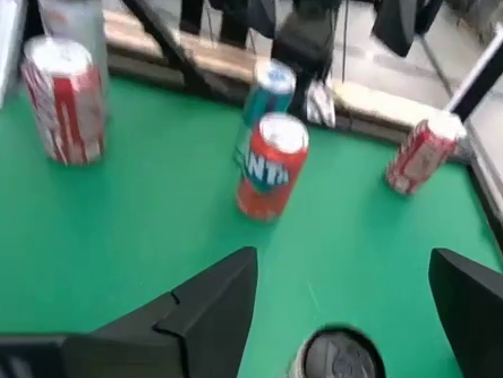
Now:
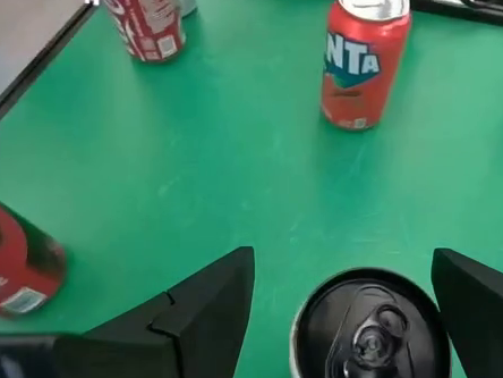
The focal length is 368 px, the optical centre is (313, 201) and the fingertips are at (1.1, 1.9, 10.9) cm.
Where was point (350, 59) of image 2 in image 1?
[269, 174]
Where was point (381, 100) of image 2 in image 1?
[286, 199]
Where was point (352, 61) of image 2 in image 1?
[270, 175]
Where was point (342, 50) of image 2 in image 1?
[263, 167]
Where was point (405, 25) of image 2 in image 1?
[305, 152]
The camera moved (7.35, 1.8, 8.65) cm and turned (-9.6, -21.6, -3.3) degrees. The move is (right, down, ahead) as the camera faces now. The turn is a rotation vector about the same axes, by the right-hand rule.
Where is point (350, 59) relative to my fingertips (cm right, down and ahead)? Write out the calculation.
Match in image 1: (269, 174)
Lens distortion: small
Corrected for the turn = (269, 174) rotated by (9.6, 21.6, 3.3) degrees = (415, 110)
Disparity in x = 415 − 350 = 65 px
Pixels from centre = 415 − 313 = 102 px
Depth = (focal length × move right − pixels from centre × move ahead) / disparity = (368 × 7.35 − 102 × 8.65) / 65 = (2704.8 − 882.3) / 65 = 1822.5 / 65 = 28.0 cm
Right of the camera = (x − centre x) × depth / focal length = (350 − 313) × 28.0 / 368 = 2.8 cm
Down from the camera = (y − centre y) × depth / focal length = (59 − 201) × 28.0 / 368 = -10.8 cm
Offset = (right, down, depth) − fingertips = (2.8, -10.8, 28.0) − (1.1, 1.9, 10.9) = (1.7, -12.7, 17.1) cm
Between the fingers? no
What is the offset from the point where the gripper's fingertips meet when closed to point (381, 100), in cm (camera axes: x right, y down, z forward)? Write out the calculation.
Match in image 1: (286, 199)
Lens distortion: small
Corrected for the turn = (286, 199) rotated by (9.6, 21.6, 3.3) degrees = (431, 137)
Disparity in x = 431 − 381 = 50 px
Pixels from centre = 431 − 313 = 118 px
Depth = (focal length × move right − pixels from centre × move ahead) / disparity = (368 × 7.35 − 118 × 8.65) / 50 = (2704.8 − 1020.7) / 50 = 1684.1 / 50 = 33.7 cm
Right of the camera = (x − centre x) × depth / focal length = (381 − 313) × 33.7 / 368 = 6.2 cm
Down from the camera = (y − centre y) × depth / focal length = (100 − 201) × 33.7 / 368 = -9.2 cm
Offset = (right, down, depth) − fingertips = (6.2, -9.2, 33.7) − (1.1, 1.9, 10.9) = (5.1, -11.1, 22.8) cm
Between the fingers? no
